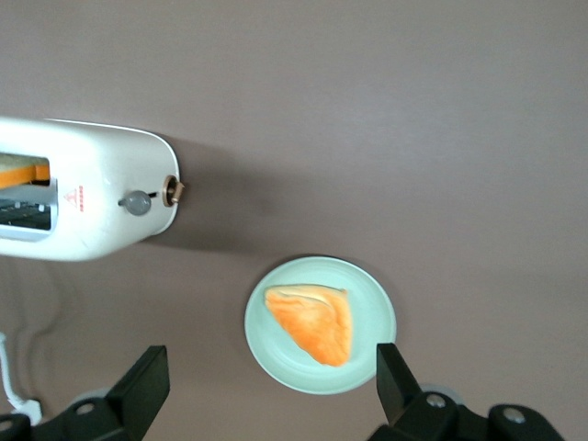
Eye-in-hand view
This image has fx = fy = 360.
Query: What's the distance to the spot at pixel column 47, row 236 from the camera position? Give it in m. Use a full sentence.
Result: The spot at pixel column 47, row 236 lies at roughly 0.327 metres from the camera.
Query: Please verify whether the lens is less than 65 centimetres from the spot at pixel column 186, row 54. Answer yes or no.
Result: Yes
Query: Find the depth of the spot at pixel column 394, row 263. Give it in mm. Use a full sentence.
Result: The spot at pixel column 394, row 263 appears at a camera distance of 473 millimetres.
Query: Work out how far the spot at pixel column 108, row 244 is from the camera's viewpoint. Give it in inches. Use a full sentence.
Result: The spot at pixel column 108, row 244 lies at roughly 13.2 inches from the camera.
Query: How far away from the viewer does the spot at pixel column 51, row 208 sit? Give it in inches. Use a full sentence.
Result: Seen from the camera, the spot at pixel column 51, row 208 lies at a depth of 12.6 inches.
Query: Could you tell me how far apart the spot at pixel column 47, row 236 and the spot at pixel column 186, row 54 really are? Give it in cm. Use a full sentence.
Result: The straight-line distance between the spot at pixel column 47, row 236 and the spot at pixel column 186, row 54 is 26.8 centimetres.
